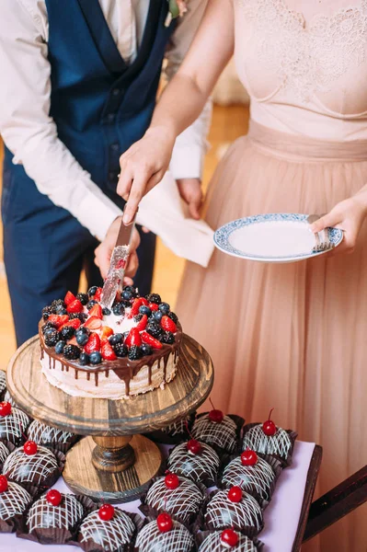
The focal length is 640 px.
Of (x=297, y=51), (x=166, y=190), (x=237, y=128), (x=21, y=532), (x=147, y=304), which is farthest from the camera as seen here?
(x=237, y=128)

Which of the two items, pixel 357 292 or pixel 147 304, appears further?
pixel 357 292

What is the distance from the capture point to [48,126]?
174 cm

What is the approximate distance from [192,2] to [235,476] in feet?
4.61

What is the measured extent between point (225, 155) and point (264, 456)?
0.94 metres

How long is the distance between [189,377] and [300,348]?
57cm

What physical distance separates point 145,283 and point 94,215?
0.53 meters

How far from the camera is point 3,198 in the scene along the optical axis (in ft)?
6.57

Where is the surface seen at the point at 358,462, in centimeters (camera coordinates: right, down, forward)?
(48, 51, 177)

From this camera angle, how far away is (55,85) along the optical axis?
5.78 feet

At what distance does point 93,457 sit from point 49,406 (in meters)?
0.22

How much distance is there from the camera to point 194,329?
1903 mm

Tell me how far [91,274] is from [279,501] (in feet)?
3.81

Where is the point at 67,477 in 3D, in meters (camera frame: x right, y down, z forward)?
(-0.23, 0.39, 1.26)

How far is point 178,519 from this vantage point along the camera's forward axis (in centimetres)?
113

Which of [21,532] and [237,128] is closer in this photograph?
[21,532]

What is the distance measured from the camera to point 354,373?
174 centimetres

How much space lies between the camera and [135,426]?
1.08 meters

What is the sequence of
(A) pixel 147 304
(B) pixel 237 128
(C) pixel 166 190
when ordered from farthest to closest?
(B) pixel 237 128 → (C) pixel 166 190 → (A) pixel 147 304

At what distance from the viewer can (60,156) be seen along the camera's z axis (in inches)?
69.1

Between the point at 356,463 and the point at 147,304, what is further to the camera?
the point at 356,463

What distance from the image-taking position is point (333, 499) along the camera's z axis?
51.9 inches

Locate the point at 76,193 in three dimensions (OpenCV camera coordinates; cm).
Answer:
(-30, -23, 179)
